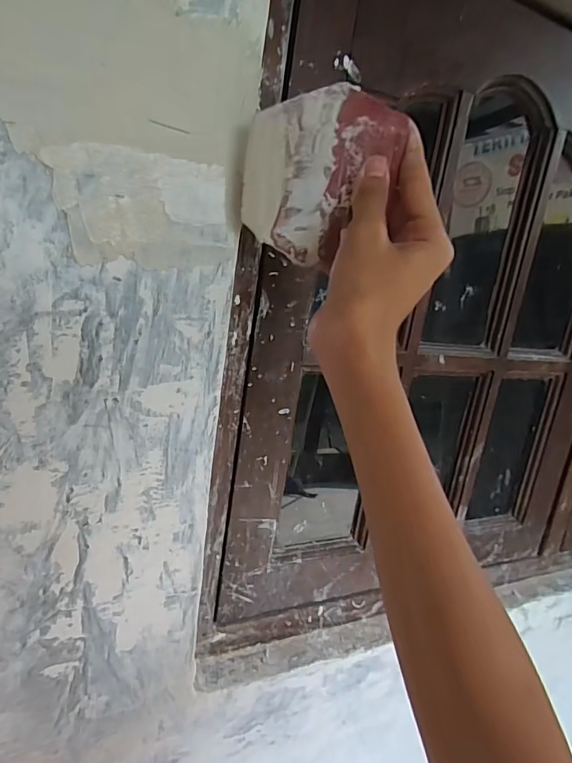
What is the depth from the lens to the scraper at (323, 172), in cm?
27.7
